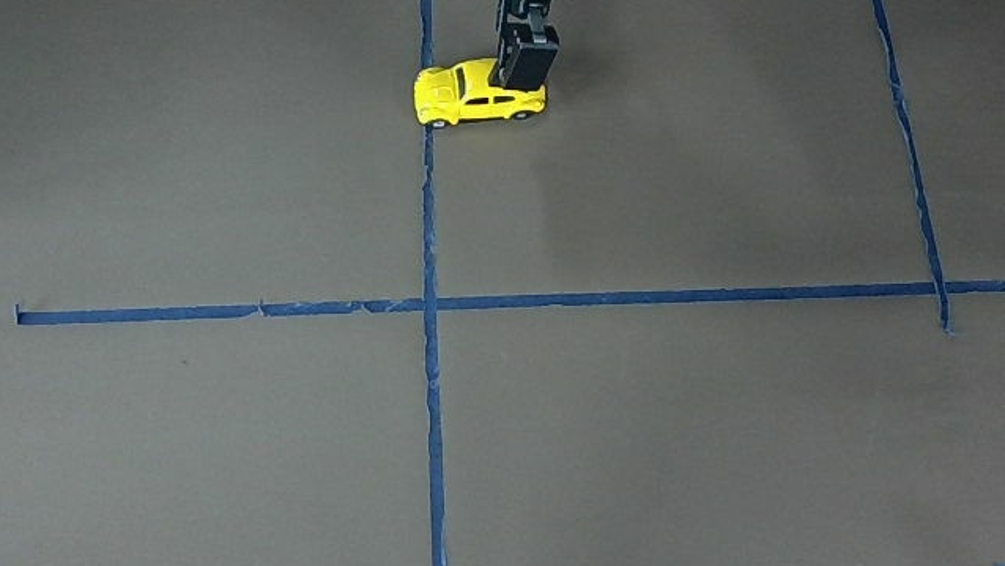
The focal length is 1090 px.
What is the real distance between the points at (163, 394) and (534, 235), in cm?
30.3
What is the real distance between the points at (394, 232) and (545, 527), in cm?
24.9
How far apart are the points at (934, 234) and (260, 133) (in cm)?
55.3
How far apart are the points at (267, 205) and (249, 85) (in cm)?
10.8
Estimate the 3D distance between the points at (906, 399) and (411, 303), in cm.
38.0
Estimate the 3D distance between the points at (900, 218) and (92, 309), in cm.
63.7
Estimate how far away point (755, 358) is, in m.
0.827
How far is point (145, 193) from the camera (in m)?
0.860
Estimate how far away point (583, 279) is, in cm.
84.6
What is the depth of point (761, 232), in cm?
87.1
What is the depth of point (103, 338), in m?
0.814
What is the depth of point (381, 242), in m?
0.852
